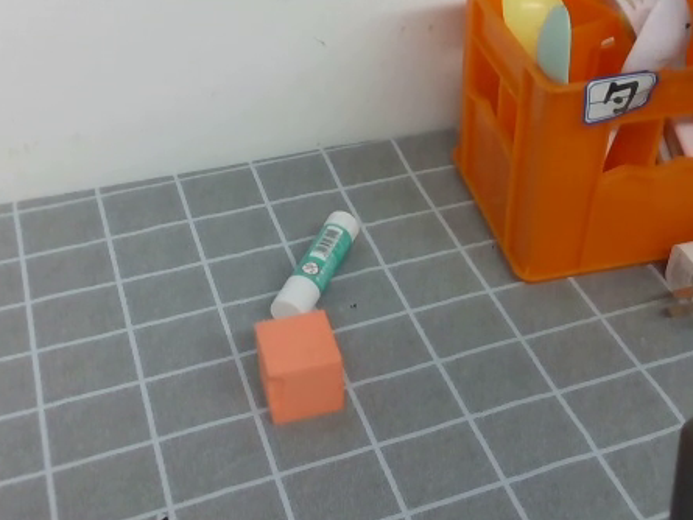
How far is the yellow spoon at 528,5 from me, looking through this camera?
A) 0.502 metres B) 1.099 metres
A)
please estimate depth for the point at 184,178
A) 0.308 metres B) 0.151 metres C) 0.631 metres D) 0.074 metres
C)
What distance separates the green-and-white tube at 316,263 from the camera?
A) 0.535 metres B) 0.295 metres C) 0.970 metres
A)
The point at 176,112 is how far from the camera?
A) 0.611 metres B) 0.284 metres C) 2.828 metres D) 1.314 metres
A)
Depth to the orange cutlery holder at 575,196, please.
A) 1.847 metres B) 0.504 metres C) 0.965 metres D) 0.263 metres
B)
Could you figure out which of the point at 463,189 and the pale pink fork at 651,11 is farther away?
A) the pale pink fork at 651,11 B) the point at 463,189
B)
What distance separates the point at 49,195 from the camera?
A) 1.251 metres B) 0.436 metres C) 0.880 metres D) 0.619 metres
D)
